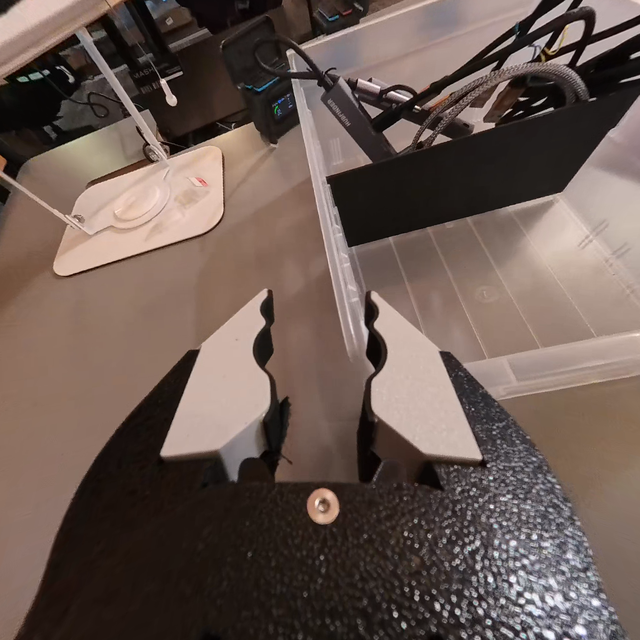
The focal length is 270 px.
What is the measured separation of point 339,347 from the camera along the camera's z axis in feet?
0.701

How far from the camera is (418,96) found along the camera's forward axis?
0.602 ft

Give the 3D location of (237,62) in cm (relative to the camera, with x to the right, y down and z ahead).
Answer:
(-9.9, -30.6, 32.0)

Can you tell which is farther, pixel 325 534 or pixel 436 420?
pixel 436 420

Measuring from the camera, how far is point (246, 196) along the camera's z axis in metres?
0.320

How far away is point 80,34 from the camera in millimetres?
247

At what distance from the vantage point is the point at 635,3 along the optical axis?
0.169m

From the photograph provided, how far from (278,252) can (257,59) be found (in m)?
0.158

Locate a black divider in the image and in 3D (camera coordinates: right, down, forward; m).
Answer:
(467,187), at (0.111, -0.099, 0.201)

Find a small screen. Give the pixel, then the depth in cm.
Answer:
(276,109), 33.1 cm

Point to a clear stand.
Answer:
[145,214]

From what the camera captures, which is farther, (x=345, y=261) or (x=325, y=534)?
(x=345, y=261)

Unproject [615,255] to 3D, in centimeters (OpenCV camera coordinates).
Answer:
(22.0, -4.8, 19.9)

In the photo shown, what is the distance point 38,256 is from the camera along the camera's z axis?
1.161 feet

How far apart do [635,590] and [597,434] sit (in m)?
0.069

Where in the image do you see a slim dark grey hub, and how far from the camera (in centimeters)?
[349,117], 20.1 centimeters

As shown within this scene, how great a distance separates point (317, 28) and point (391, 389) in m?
0.548

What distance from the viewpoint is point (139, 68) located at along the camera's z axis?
405 millimetres

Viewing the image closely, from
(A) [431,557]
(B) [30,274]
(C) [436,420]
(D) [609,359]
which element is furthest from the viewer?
(B) [30,274]

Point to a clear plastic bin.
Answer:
[519,343]

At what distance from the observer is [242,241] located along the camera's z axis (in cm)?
28.8

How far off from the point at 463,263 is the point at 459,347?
0.075m

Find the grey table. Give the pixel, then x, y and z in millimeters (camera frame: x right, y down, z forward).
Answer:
(138, 346), at (-172, 25, 255)
